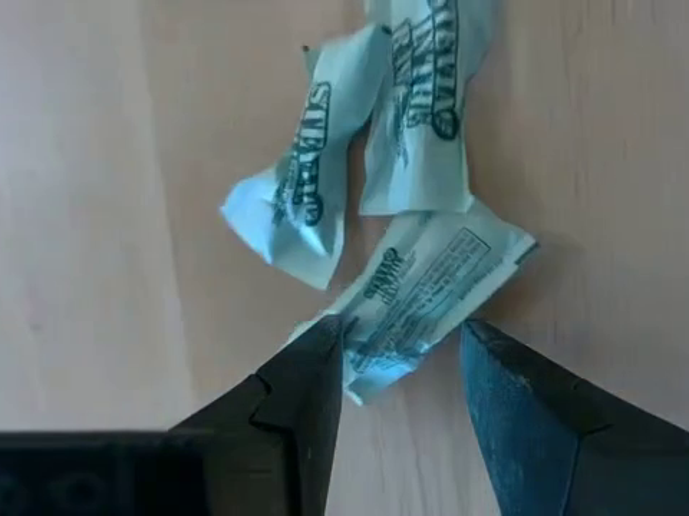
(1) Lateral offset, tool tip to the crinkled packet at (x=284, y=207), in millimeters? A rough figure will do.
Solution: left by 29
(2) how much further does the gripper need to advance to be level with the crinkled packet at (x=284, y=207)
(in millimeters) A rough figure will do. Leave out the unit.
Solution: 10
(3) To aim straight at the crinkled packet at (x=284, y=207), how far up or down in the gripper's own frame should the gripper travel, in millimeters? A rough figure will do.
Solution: up by 30
